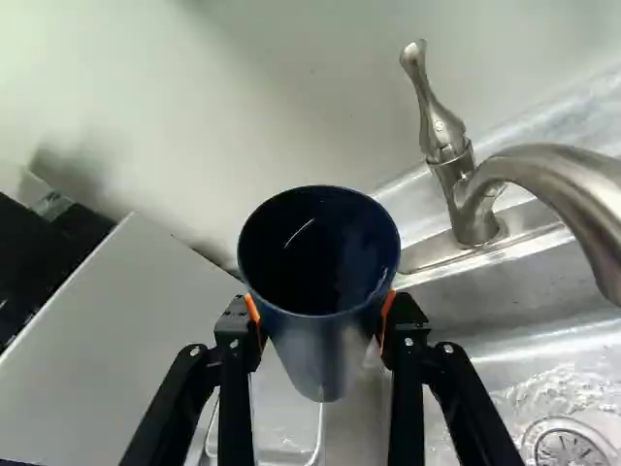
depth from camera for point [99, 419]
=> 29.0 centimetres.
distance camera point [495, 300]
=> 36.6 centimetres.
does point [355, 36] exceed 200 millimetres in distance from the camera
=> Yes.
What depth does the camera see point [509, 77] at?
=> 29.8 centimetres.
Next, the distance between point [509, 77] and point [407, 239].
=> 26.6 centimetres.
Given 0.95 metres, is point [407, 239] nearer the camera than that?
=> Yes.
